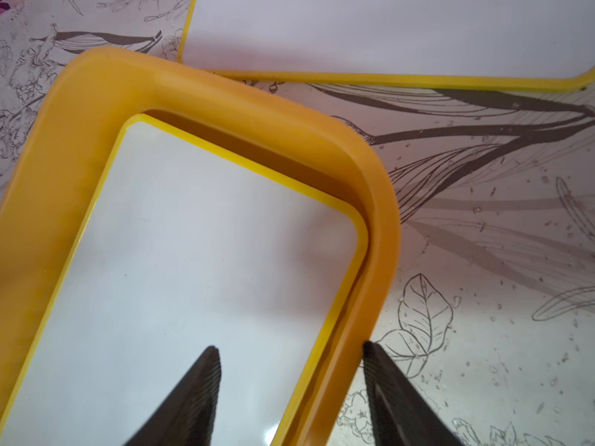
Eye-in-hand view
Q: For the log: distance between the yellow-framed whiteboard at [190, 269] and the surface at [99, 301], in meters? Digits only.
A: 0.083
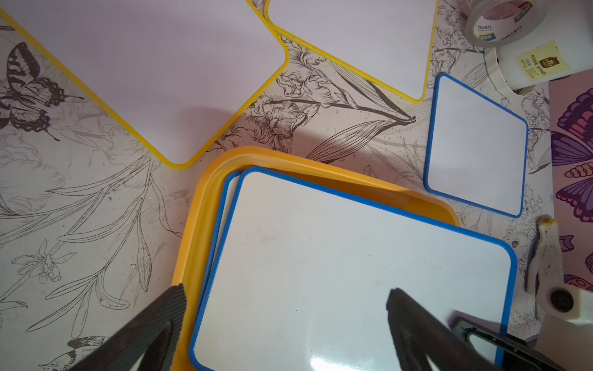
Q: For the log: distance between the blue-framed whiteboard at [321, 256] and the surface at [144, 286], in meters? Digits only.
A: 0.192
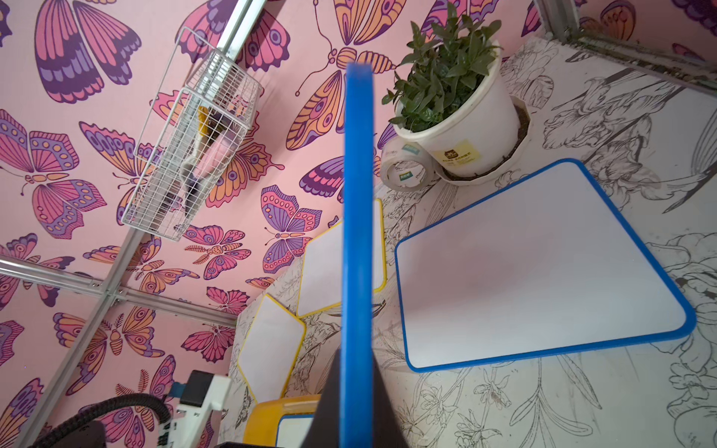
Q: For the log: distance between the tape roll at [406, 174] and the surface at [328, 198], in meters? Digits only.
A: 0.224
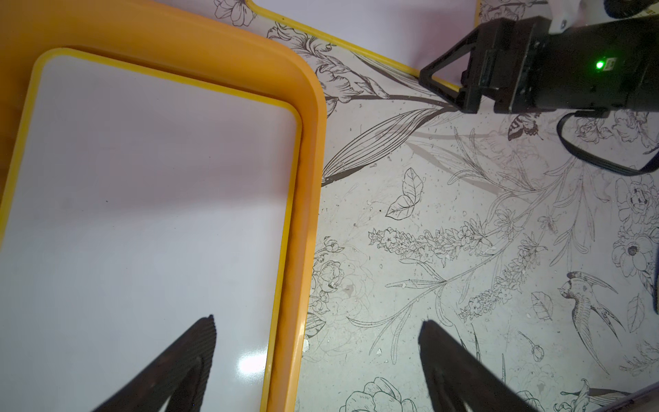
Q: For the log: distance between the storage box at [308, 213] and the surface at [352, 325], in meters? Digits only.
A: 0.146
